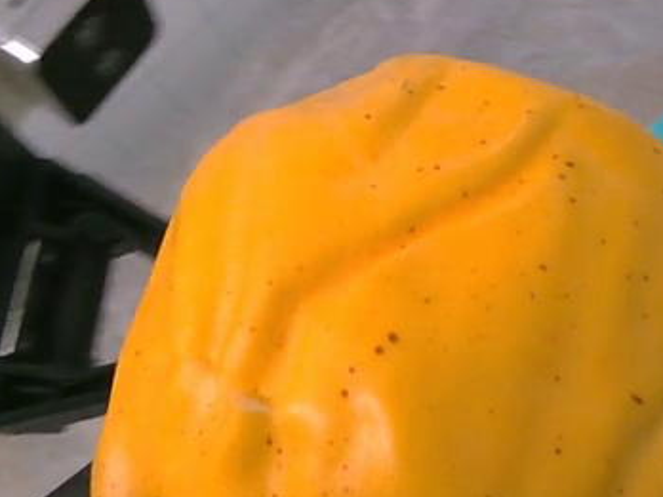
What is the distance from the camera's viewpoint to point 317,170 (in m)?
0.07

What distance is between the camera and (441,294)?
0.07m

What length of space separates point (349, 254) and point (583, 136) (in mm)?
26

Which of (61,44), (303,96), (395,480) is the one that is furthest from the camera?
(303,96)

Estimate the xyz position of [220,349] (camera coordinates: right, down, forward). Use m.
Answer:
(-0.010, 0.009, 0.069)

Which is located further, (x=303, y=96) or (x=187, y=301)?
(x=303, y=96)

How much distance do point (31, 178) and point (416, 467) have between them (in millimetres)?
151

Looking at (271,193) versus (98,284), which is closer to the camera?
(271,193)

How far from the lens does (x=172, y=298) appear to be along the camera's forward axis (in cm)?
7.4

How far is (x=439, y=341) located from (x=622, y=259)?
0.063 ft

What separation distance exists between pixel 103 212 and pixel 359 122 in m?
0.13

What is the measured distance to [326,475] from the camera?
6.4cm

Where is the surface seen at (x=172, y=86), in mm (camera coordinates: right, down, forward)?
(-161, -165, 762)

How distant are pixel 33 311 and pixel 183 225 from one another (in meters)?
0.12

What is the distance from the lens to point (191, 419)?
0.224 feet

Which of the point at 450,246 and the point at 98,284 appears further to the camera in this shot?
the point at 98,284

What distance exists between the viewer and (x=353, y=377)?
6.4 centimetres

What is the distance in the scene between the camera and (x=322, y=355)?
65 millimetres

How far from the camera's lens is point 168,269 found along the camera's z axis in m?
0.08

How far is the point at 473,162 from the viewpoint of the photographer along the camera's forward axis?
6.9cm

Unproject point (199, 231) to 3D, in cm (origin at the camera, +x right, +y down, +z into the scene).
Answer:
(-1.3, -0.2, 7.5)

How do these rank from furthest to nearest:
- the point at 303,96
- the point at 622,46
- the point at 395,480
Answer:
the point at 303,96, the point at 622,46, the point at 395,480
